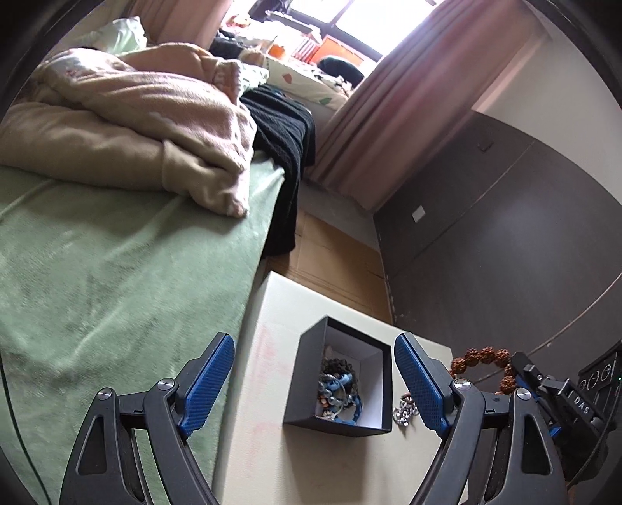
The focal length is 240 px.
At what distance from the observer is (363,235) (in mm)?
1546

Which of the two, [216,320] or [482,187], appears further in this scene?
[482,187]

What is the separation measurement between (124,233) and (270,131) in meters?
0.450

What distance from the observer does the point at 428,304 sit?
1.003 meters

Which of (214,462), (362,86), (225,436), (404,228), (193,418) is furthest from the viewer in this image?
(404,228)

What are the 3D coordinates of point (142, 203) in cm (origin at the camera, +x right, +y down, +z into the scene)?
(-24.0, -9.3, 26.4)

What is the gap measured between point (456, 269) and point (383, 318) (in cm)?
43.3

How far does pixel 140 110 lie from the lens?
0.231 meters

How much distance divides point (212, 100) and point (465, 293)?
103.0 centimetres

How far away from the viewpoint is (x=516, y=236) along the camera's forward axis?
2.239ft

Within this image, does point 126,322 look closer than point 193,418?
No

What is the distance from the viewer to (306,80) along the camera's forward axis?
3.826ft

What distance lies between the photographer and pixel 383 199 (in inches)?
65.15

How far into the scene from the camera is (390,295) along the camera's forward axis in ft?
4.164

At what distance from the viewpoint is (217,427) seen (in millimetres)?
179

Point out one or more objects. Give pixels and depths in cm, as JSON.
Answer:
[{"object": "cream table", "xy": [323, 462], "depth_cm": 19.9}]

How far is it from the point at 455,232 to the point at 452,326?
0.471m

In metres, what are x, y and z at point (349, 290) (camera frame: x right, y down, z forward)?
(0.172, 0.098, 1.129)
